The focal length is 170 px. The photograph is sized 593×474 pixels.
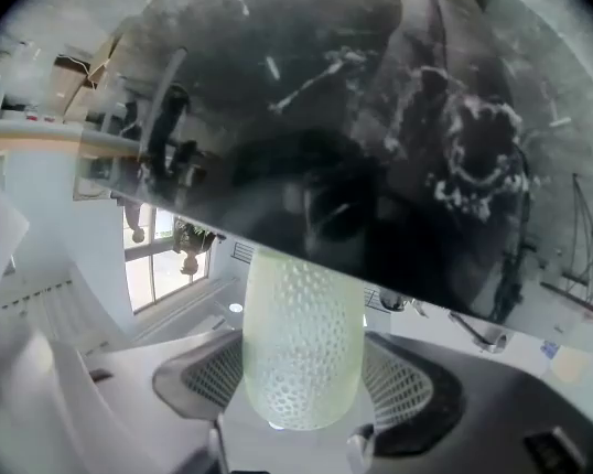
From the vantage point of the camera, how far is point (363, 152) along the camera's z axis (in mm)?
45

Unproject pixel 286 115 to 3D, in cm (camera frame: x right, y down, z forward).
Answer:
(-0.3, -3.8, 4.6)

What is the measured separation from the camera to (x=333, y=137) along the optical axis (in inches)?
1.80

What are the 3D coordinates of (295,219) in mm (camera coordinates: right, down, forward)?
(0, -5, 50)

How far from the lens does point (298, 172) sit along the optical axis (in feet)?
0.159

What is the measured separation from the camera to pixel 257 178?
0.164 ft

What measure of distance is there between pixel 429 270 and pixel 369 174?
1.46 inches

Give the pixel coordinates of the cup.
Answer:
(301, 333)

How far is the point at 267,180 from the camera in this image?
1.95 inches

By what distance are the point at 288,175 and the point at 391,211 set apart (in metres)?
0.033

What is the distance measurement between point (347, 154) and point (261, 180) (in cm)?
2.7

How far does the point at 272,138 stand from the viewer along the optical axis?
48mm

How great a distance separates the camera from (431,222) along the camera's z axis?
0.147 feet

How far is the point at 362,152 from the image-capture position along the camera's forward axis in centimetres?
4.5
